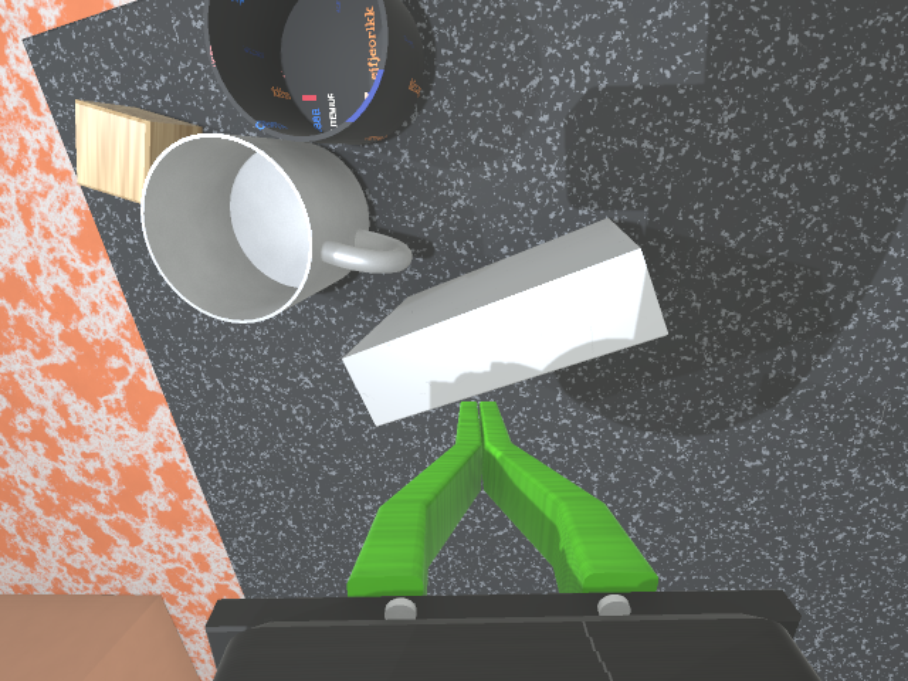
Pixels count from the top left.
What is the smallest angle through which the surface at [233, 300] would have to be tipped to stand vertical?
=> 0°.
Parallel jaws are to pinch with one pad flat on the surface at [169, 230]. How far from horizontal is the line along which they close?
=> 0°.
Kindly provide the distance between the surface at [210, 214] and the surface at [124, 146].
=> 46 mm.
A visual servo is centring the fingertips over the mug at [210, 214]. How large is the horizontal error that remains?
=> 124 mm.
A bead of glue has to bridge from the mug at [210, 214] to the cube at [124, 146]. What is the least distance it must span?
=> 22 mm.
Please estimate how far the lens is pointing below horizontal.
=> 68°.
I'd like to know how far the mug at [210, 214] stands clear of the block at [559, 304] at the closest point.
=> 18 mm.
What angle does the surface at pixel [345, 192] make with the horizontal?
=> 90°.
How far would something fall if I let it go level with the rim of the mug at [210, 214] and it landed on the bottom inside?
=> 61 mm.
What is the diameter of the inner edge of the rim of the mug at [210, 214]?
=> 75 mm.
